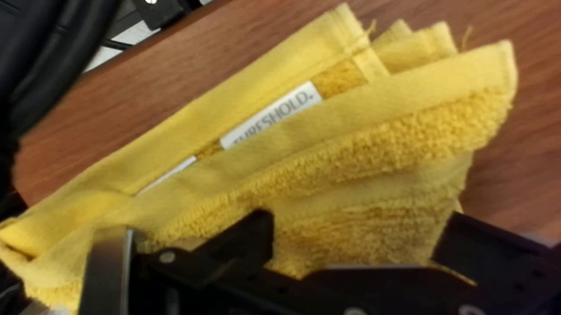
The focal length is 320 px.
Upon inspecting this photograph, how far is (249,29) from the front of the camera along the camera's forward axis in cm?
15.4

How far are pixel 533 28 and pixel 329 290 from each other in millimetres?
158

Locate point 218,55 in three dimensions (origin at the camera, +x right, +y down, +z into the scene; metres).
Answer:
(-0.031, -0.050, 0.157)

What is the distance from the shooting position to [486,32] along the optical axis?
5.93 inches

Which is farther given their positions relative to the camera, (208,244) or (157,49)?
(157,49)

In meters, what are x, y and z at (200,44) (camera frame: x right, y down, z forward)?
(-0.040, -0.056, 0.156)

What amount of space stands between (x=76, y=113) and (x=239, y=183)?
3.95 inches

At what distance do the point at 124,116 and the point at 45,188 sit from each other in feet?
0.200

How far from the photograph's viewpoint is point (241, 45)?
0.155 meters

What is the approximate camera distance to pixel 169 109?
0.162 meters

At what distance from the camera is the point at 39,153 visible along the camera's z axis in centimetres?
17.0

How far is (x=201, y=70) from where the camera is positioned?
6.23 inches

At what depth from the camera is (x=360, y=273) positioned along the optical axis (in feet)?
0.312

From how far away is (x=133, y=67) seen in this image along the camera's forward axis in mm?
160

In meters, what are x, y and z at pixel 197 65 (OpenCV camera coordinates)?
(-0.041, -0.046, 0.158)

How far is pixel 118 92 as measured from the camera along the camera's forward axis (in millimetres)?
162

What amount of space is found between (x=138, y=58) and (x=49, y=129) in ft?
0.202

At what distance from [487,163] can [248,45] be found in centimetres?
13.4

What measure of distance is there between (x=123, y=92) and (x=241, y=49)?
0.064 meters
